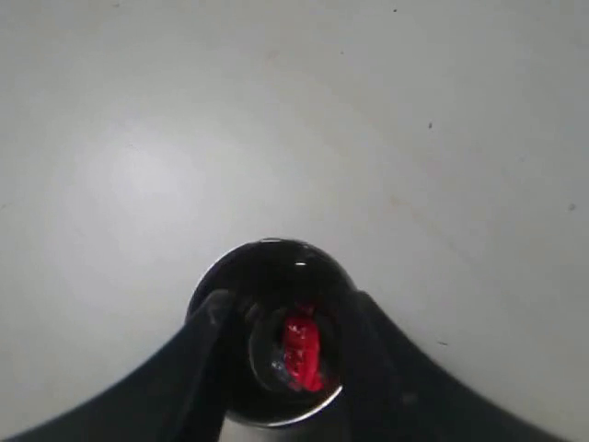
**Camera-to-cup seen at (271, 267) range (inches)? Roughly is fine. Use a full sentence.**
Seen from the camera, the cup seen at (271, 267) lies at a depth of 7 inches.

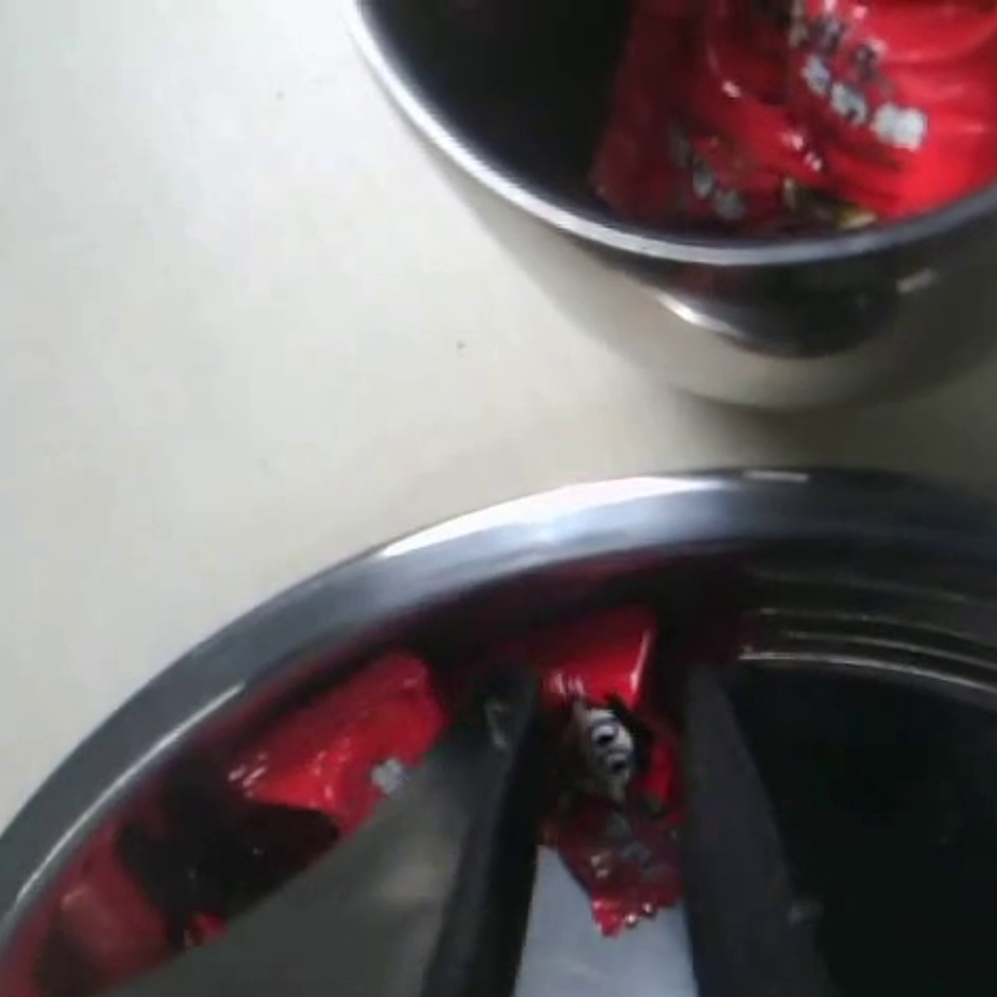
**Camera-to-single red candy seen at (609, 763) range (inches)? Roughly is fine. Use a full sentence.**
Seen from the camera, the single red candy seen at (609, 763) lies at a depth of 4 inches.

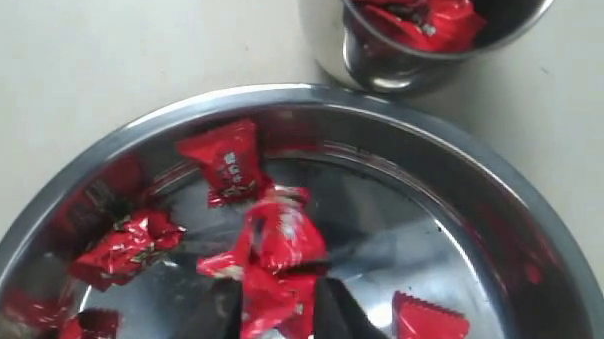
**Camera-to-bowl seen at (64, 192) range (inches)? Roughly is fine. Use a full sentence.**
Seen from the camera, the bowl seen at (64, 192) lies at a depth of 7 inches.

